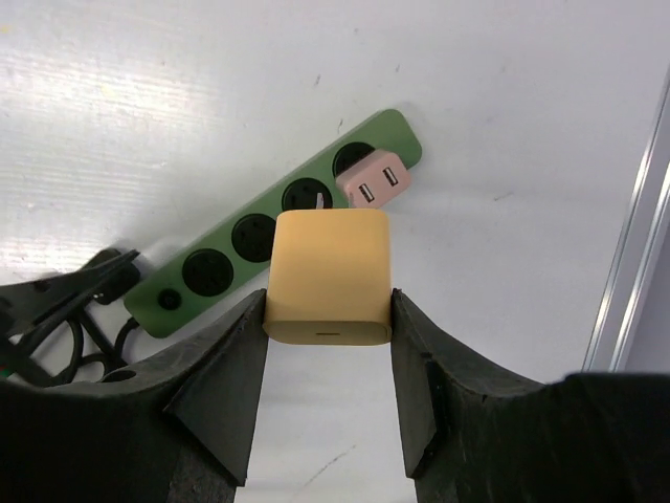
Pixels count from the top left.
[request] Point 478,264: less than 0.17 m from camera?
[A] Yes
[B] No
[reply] [B]
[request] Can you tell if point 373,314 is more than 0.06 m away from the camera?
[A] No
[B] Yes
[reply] [B]
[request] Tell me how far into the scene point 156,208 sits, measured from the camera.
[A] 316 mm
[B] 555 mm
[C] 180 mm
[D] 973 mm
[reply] [A]
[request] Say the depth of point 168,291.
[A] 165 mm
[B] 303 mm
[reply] [B]
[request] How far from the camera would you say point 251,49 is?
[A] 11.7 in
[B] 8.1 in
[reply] [A]
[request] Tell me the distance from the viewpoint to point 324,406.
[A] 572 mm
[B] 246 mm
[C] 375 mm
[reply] [C]
